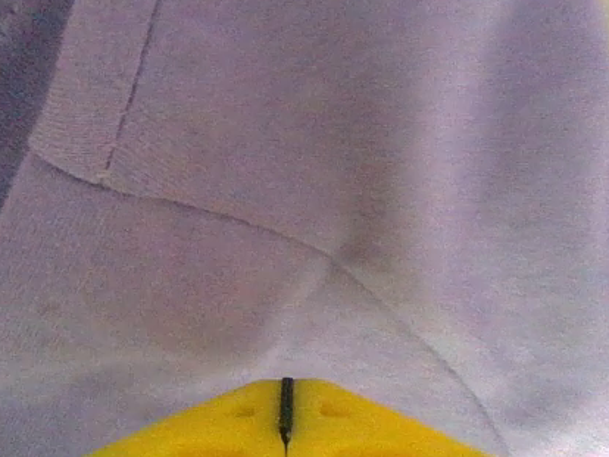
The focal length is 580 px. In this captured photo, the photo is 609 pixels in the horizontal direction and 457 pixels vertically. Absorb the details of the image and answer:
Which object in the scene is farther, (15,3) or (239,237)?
(239,237)

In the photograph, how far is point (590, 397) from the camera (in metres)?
0.154

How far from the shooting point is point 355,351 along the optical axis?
4.83 inches

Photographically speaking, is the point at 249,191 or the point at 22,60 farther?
the point at 249,191

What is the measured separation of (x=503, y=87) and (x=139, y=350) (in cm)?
8.3

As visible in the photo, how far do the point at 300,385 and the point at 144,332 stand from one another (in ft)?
0.099

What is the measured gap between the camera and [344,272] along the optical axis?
0.115 metres

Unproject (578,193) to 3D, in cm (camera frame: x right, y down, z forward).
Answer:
(5.9, -0.8, 12.7)

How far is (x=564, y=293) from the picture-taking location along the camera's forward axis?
0.451 ft

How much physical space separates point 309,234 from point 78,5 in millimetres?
55

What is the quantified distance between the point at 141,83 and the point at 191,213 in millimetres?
24

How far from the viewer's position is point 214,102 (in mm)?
89

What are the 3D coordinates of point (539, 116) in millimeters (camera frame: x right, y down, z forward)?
(47, -22, 116)

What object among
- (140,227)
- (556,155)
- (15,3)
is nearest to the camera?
(15,3)

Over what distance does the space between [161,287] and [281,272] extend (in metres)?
0.022

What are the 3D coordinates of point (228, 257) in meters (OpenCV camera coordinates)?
(-0.013, 0.005, 0.102)

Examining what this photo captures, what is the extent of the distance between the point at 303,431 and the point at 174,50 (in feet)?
0.183

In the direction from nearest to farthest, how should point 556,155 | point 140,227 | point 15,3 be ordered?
point 15,3 < point 140,227 < point 556,155

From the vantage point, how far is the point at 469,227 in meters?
0.121

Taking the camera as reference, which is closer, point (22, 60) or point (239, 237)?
point (22, 60)

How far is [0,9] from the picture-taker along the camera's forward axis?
72 mm

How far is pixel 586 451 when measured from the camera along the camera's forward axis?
16.0cm

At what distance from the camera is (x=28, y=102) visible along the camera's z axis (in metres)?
0.078
